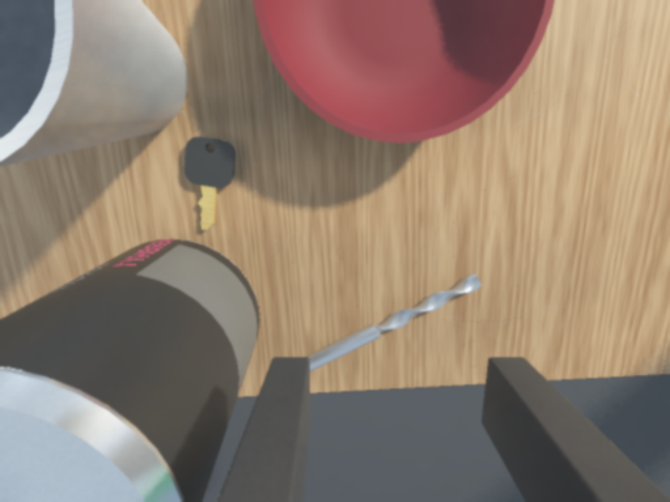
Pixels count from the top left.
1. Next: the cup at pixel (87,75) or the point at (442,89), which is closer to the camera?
The cup at pixel (87,75)
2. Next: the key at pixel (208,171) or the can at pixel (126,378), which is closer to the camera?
The can
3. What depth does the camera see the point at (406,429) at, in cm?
~20.5 centimetres
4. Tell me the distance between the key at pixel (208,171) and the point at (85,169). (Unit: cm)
~5.3 centimetres
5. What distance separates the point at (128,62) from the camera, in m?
~0.097 metres
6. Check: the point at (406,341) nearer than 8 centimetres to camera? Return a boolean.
False
